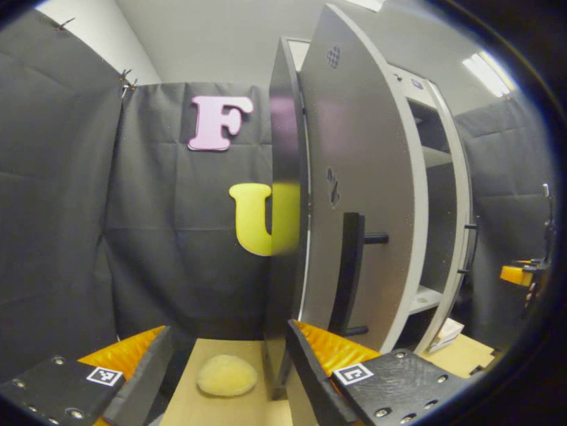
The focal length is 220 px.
sensor-to-spot at pixel x=241, y=308 distance: 85.8 centimetres
front-most of the spot at pixel x=154, y=74, the spot at pixel x=192, y=87: the spot at pixel x=192, y=87
the spot at pixel x=212, y=280 camera depth: 83.1 centimetres
the spot at pixel x=287, y=161 camera range: 52.0 centimetres
depth of the spot at pixel x=188, y=309: 78.7 centimetres
sensor-to-spot at pixel x=334, y=147 distance: 32.7 centimetres
measured distance the spot at pixel x=212, y=280 to the spot at pixel x=287, y=161: 62.5 centimetres
